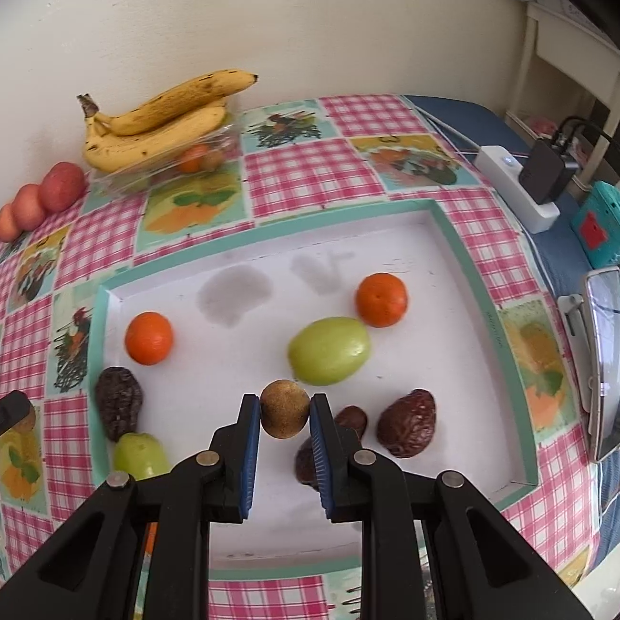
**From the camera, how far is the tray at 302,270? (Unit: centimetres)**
approx. 22.0 cm

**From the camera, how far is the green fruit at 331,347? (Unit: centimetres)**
approx. 16.0 cm

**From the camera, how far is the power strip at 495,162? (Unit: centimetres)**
approx. 21.8 cm

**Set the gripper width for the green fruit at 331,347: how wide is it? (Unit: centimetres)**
approx. 4.9 cm

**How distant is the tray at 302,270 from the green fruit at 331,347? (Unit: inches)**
approx. 3.2 in

